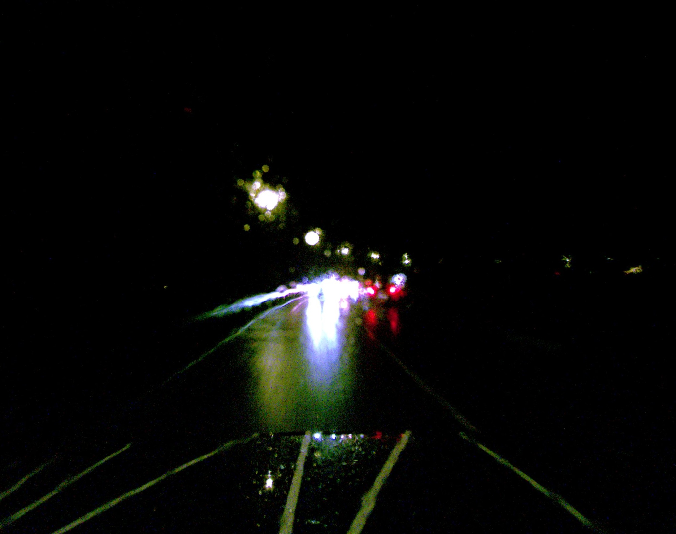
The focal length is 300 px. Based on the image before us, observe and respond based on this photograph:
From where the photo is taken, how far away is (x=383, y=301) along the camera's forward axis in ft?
52.8

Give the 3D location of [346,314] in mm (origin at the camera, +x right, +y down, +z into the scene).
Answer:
(372, 2161, 13701)

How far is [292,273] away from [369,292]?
42.3 metres

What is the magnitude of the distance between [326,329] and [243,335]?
2.68m

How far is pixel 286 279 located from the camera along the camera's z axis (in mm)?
57581

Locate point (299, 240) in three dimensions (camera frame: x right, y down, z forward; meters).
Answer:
(-6.52, -4.46, 50.35)

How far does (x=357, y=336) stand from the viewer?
853cm

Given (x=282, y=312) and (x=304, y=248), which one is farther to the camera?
(x=304, y=248)

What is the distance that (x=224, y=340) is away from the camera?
7846 millimetres

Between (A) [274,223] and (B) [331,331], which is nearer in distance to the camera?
(B) [331,331]

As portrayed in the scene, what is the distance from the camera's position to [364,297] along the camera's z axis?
16364mm

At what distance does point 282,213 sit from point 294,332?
12.0 meters

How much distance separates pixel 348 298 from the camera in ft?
79.3

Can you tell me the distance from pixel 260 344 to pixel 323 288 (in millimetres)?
20424

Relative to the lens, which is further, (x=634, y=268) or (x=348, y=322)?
(x=634, y=268)

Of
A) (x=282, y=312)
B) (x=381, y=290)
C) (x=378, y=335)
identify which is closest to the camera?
(x=378, y=335)

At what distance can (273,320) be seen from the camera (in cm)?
1195

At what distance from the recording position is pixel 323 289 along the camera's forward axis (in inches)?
1100

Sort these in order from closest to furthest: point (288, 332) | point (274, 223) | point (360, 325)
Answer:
point (288, 332) < point (360, 325) < point (274, 223)

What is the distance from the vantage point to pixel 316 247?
144ft

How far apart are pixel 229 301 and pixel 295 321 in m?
16.4

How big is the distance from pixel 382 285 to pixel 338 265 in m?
50.6

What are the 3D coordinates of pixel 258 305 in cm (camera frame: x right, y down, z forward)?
(-431, 207, 1573)
